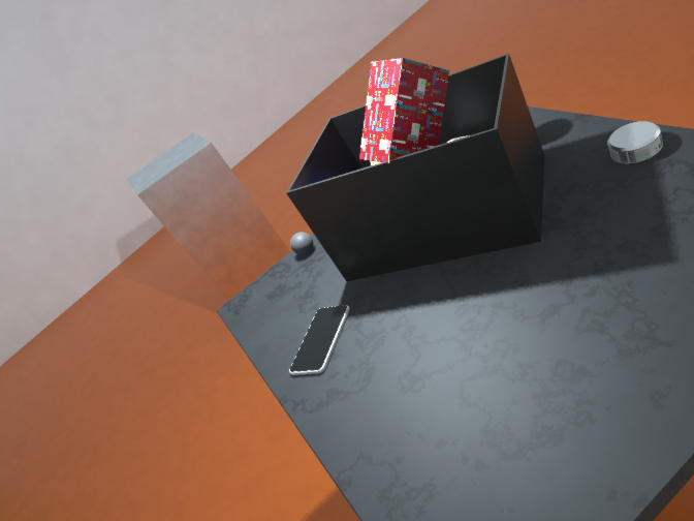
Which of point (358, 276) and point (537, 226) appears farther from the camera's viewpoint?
point (358, 276)

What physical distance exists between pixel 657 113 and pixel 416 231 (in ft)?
6.34

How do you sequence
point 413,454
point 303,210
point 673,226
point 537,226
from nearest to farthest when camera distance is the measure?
point 413,454
point 673,226
point 537,226
point 303,210

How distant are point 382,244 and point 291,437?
1225 millimetres

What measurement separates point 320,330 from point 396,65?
0.46 meters

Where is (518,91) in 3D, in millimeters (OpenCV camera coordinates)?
(305, -300, 1003)

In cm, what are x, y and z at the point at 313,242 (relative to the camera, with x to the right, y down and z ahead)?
(-7.5, -4.1, 129.9)

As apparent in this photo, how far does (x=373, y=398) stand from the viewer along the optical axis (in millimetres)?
854

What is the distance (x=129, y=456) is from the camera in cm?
242.0

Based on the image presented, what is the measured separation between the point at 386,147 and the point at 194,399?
189.6 centimetres

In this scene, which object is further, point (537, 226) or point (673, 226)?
point (537, 226)

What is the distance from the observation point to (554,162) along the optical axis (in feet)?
3.52

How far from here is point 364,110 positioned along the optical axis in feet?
3.75

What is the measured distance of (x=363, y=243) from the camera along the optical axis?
1.04 meters

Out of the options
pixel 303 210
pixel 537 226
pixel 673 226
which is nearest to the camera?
pixel 673 226

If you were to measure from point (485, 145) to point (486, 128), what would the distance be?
0.927 feet

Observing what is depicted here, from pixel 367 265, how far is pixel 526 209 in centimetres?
31.7

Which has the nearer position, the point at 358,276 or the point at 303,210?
the point at 303,210

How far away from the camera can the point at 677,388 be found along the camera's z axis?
2.063 feet

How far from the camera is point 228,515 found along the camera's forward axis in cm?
191.5

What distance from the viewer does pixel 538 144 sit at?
1.07m

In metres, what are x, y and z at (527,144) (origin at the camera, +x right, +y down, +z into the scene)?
(0.312, -0.201, 0.977)

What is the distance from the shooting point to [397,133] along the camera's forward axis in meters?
0.90
